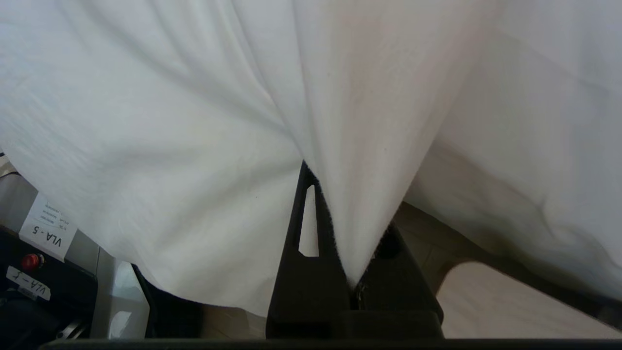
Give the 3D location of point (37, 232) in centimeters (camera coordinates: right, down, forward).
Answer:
(-49.9, 10.2, 57.0)

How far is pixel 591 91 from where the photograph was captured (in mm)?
135

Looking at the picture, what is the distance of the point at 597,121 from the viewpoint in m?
0.139

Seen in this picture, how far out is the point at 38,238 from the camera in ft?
1.870

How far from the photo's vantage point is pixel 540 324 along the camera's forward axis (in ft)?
0.650

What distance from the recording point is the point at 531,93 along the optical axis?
14.4 centimetres

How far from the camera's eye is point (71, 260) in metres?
0.564

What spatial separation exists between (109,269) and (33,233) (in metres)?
0.168

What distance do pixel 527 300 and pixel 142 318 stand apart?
1.806 feet

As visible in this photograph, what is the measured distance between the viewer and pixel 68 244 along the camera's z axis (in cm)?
56.6

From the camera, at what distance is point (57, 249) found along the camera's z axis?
0.567 m

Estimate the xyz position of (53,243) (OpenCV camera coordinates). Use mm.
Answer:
(-469, 122, 568)

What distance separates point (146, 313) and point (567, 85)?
60.7 centimetres

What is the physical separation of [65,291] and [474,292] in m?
0.662

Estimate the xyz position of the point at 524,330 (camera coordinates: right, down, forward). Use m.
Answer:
(0.136, 0.099, 0.200)

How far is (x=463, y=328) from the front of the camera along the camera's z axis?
0.669 feet
